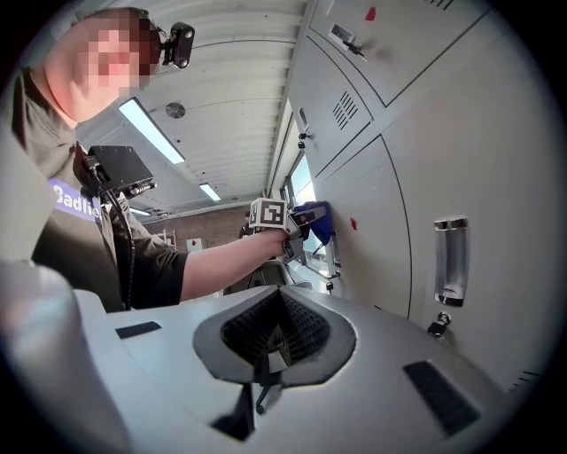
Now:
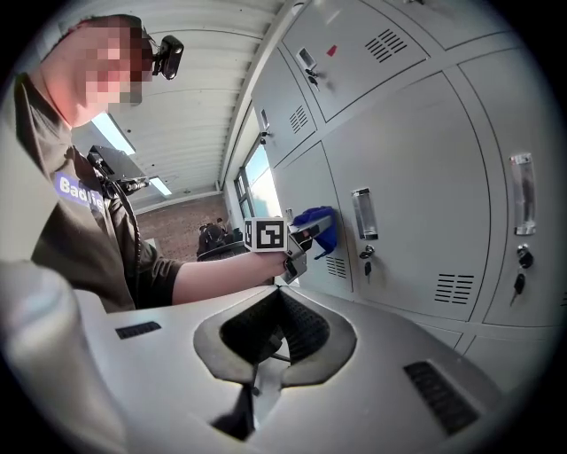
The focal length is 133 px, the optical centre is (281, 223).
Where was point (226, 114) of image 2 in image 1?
[270, 124]
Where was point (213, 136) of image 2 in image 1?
[258, 146]
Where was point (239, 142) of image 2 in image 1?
[285, 151]
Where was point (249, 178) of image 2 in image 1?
[294, 188]
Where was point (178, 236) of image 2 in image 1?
[224, 238]
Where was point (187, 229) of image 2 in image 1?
[233, 232]
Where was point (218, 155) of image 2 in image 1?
[264, 164]
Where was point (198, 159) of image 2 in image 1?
[246, 168]
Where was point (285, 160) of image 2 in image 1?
[331, 165]
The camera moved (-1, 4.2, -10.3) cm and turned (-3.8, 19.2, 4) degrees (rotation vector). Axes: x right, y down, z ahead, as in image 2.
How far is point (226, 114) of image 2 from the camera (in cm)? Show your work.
In image 1: (270, 124)
Lens distortion: too large to triangulate
Depth by eye ≈ 164.0 cm
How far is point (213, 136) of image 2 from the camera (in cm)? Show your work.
In image 1: (258, 146)
Lens distortion: too large to triangulate
Depth by eye ≈ 203.2 cm
